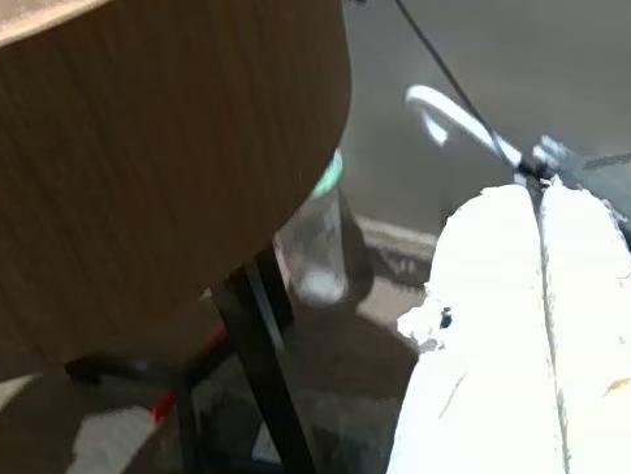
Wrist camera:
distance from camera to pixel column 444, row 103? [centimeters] roughly 73.7 centimeters
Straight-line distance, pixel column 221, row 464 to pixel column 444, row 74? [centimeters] roughly 41.8 centimeters
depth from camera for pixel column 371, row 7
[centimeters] roughly 71.6 centimeters
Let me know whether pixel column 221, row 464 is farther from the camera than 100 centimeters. nope
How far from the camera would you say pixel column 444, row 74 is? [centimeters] roughly 73.3 centimeters
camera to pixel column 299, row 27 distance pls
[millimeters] roughly 386 millimeters
